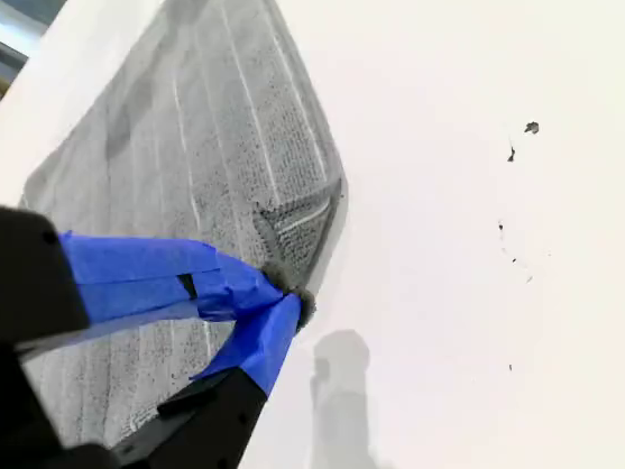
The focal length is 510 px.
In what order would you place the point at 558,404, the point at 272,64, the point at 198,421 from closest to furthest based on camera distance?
the point at 198,421, the point at 558,404, the point at 272,64

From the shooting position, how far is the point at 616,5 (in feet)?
0.408

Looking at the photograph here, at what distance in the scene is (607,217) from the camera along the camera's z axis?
0.111 m

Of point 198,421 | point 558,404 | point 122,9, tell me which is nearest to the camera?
point 198,421

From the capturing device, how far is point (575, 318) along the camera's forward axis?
0.110 m

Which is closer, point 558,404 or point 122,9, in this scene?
point 558,404

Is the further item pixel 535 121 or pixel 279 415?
pixel 279 415

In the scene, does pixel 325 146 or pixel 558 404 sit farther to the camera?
pixel 325 146

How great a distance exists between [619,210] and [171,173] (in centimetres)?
20.3

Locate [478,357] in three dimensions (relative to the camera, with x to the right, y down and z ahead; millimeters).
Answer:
(41, 30, 123)

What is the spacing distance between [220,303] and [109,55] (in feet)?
1.083

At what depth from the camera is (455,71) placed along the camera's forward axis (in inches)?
6.07

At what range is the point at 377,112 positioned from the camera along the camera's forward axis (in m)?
0.172

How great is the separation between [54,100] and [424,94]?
0.393 meters

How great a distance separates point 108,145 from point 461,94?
0.812ft

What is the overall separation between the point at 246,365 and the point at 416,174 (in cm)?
8.1

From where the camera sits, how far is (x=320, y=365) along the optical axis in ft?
0.514

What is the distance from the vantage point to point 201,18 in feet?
0.931

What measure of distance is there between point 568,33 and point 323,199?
0.086m

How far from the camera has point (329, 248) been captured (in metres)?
0.169

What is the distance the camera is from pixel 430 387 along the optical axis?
12.9 cm

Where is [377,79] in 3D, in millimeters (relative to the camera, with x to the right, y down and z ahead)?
(23, -54, 178)

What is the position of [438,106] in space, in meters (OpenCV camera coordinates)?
(0.038, -0.039, 0.155)
